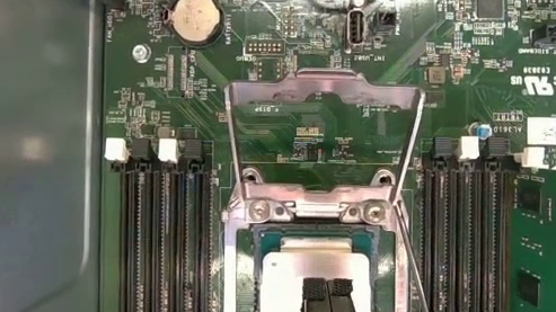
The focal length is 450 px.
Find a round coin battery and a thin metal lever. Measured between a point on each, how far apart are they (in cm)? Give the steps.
Round coin battery: at (196, 18), depth ~ 18.1 cm
Thin metal lever: at (413, 266), depth ~ 18.3 cm
Gap in the image plane ~ 13.4 cm
Depth gap = 18.3 - 18.1 = 0.2 cm
Total distance = sqrt(gap in the image plane**2 + depth gap**2) = sqrt(13.4**2 + 0.2**2) = 13.4 cm
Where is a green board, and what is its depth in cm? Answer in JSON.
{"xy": [486, 52], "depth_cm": 18.6}
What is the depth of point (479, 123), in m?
0.18
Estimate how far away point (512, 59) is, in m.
0.19
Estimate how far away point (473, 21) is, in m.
0.19
